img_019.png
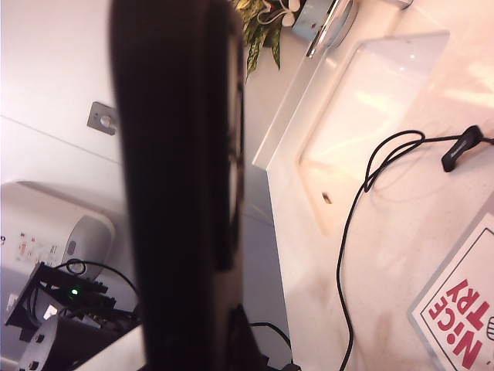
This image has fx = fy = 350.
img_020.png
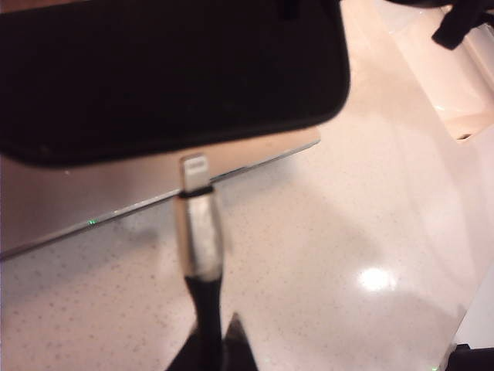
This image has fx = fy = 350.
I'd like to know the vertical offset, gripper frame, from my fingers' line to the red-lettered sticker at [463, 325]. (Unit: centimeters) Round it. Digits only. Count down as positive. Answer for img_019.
11

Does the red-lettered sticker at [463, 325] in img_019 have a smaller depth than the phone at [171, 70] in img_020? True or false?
false

